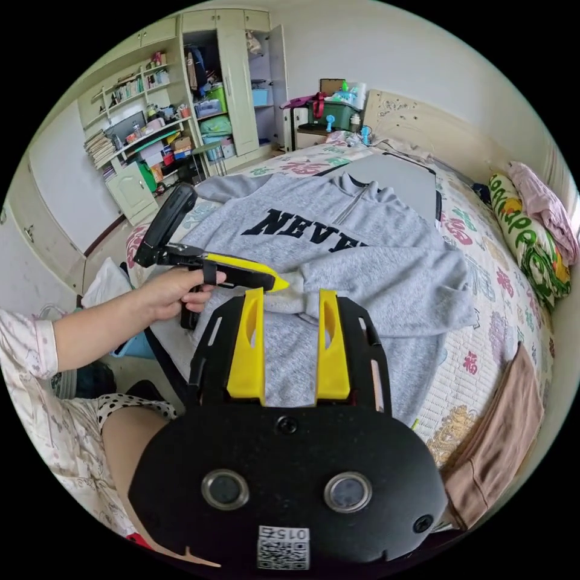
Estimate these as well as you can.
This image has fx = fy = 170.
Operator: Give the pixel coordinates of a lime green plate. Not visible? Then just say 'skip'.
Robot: skip
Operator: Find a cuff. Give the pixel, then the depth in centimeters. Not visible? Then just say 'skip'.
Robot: 290,302, 41.1 centimetres
